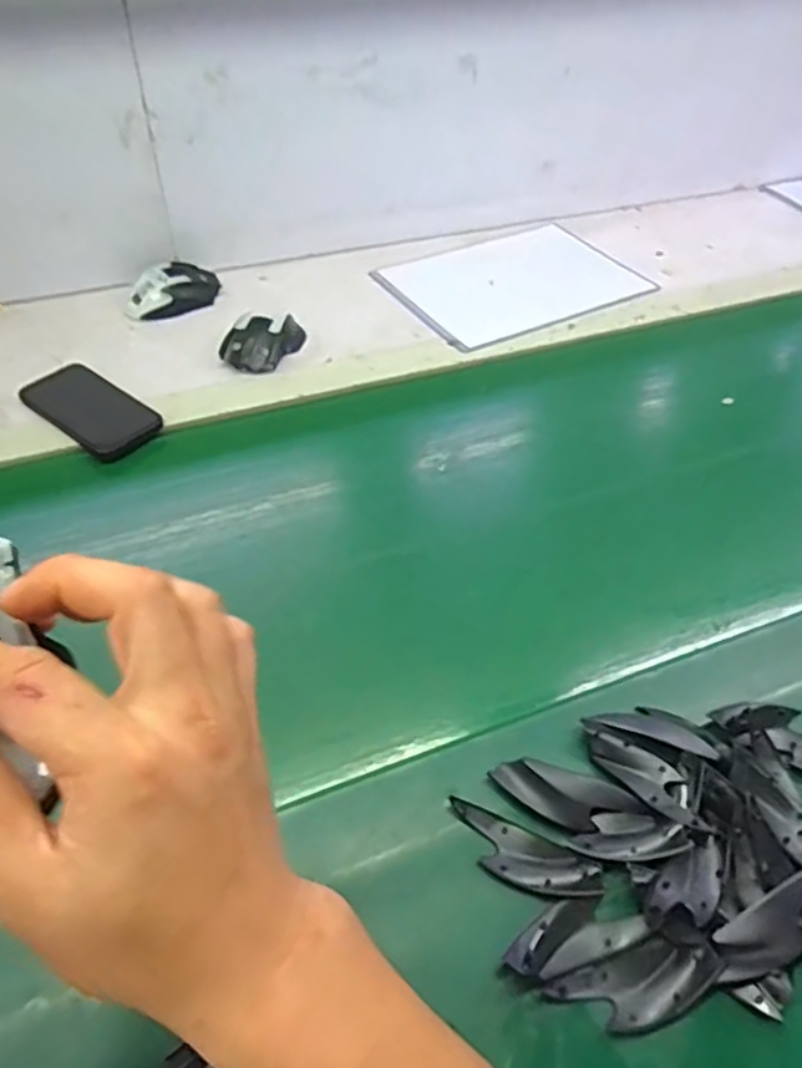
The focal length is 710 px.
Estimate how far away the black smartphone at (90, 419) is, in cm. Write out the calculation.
Opposite edges: (41, 378), (142, 445)
True span parallel to the image plane ~ 12.3 cm
Span in the image = sqrt((142 - 41)**2 + (445 - 378)**2) = 121 px
Distance from the camera = focal length * true span / span in the image = 710 * 12.3 / 121 = 72.2 cm
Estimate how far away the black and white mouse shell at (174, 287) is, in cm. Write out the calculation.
Opposite edges: (127, 308), (221, 284)
True span parallel to the image plane ~ 11.6 cm
Span in the image = sqrt((221 - 127)**2 + (308 - 284)**2) = 97 px
Distance from the camera = focal length * true span / span in the image = 710 * 11.6 / 97 = 84.9 cm
